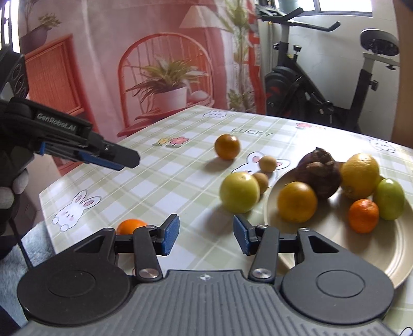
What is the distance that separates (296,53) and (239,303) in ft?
4.141

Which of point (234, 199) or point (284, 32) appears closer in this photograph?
point (234, 199)

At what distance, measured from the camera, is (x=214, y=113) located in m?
0.565

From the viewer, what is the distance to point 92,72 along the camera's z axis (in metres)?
0.527

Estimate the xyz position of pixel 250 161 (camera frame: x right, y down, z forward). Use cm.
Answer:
(7.6, -1.4, 31.0)

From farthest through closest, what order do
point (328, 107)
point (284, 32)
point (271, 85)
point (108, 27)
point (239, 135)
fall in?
point (271, 85)
point (284, 32)
point (328, 107)
point (108, 27)
point (239, 135)

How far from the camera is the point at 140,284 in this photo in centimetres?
5.0

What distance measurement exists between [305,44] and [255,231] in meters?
1.497

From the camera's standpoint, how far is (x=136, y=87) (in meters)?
0.645

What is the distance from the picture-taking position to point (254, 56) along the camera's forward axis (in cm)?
100.3

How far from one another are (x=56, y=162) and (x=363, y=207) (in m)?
0.830

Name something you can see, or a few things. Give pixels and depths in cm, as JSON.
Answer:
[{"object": "plate", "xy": [338, 230], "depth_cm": 16.0}]

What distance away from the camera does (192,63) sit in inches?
28.38

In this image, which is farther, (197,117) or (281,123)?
(197,117)

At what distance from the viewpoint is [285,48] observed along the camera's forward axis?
0.951 meters

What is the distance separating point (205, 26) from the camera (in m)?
0.682

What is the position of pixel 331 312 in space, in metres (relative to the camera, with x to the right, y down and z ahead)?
(0.034, 0.038, 0.032)

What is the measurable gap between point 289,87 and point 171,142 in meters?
0.993
